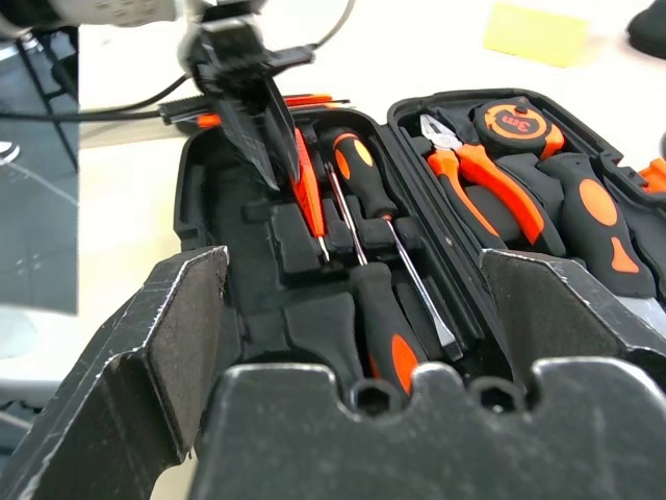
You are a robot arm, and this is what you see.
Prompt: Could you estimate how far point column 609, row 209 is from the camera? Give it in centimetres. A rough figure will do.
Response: 24 centimetres

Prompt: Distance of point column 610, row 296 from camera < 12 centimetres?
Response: yes

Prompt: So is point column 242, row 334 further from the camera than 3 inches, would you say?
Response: yes

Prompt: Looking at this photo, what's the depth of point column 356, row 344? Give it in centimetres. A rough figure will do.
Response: 19 centimetres

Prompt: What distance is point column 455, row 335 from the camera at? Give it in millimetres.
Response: 201 millimetres

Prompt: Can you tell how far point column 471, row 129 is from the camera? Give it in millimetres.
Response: 308 millimetres

